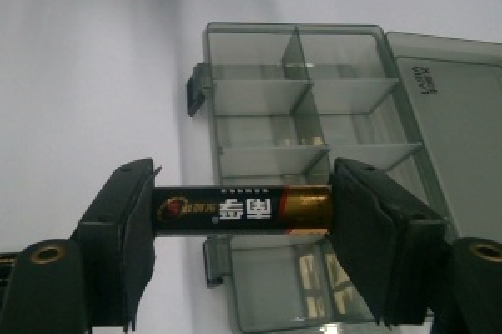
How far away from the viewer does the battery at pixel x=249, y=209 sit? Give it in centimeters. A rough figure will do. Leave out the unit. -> 9
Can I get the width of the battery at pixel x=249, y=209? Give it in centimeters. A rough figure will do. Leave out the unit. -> 1
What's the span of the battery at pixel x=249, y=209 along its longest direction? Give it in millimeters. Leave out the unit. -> 43
